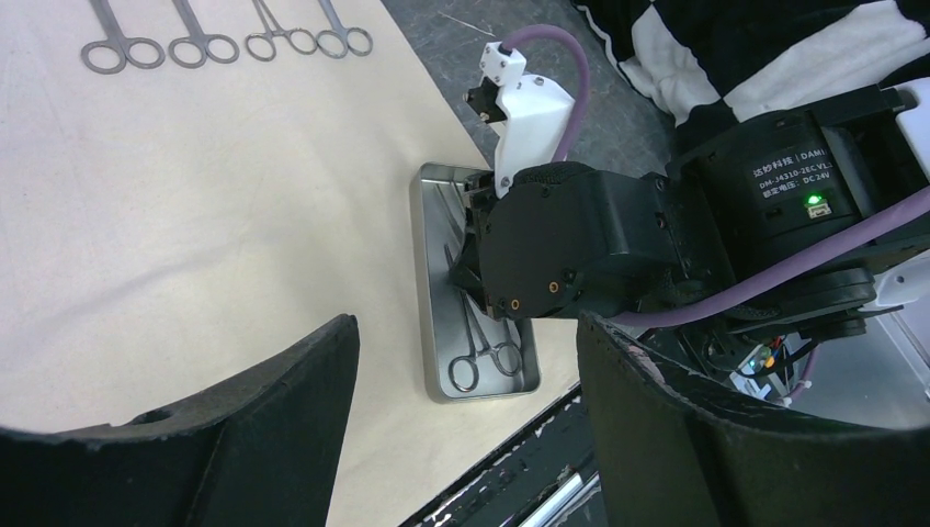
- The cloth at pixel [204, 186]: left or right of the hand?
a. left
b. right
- a. left
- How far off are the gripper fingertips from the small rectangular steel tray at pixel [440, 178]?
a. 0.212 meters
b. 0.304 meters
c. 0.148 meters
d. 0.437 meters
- b. 0.304 meters
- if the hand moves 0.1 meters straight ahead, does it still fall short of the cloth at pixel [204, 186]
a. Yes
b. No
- a. Yes
